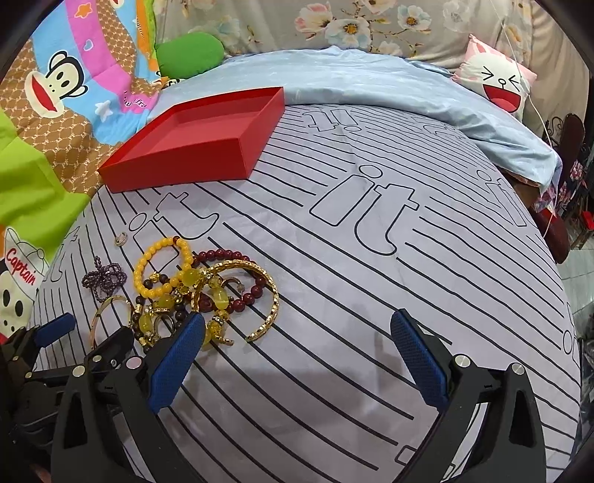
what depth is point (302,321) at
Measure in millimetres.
141 millimetres
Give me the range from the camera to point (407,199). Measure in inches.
7.9 inches
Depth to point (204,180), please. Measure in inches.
9.4 inches
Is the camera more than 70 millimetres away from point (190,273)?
yes
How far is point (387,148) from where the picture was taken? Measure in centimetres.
26.1 centimetres
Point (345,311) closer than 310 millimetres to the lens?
yes
